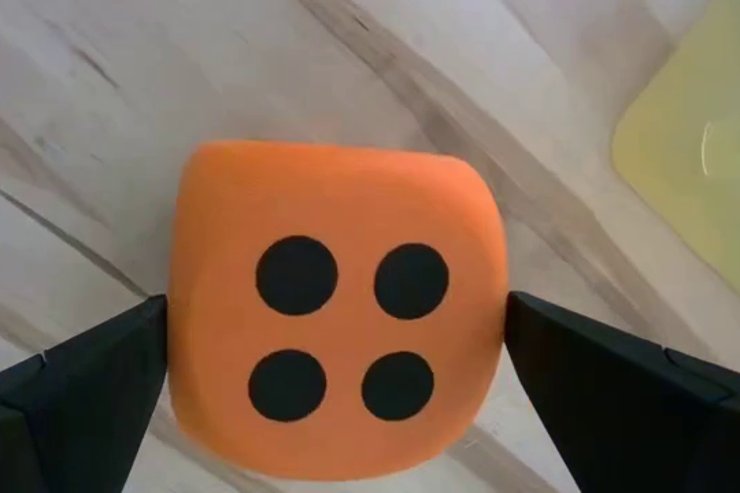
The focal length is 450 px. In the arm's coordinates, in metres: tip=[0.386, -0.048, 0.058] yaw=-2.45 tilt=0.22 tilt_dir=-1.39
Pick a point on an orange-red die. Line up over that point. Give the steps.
Orange-red die: pixel (339, 285)
Going straight down, the gripper lands at: (350, 320)
Gap right in the image ≈ -0.005 m
Gap up in the image ≈ 0.010 m
Image right, in the arm's axes = (cos(yaw), sin(yaw)) = (cos(-2.45), sin(-2.45)) = (-0.770, -0.638)
Image up, in the arm's axes = (-sin(yaw), cos(yaw)) = (0.638, -0.770)
Move = gap right · image right + gap up · image up = -0.005 · (-0.770, -0.638) + 0.010 · (0.638, -0.770) = (0.010, -0.005) m
Goal = tip + move = (0.386, -0.048) + (0.010, -0.005) = (0.396, -0.053) m
Length of the move = √(0.010² + (-0.005)²) = 0.011 m
Lined up before the move (within 0.02 m)? 0.011 < 0.02, so yes
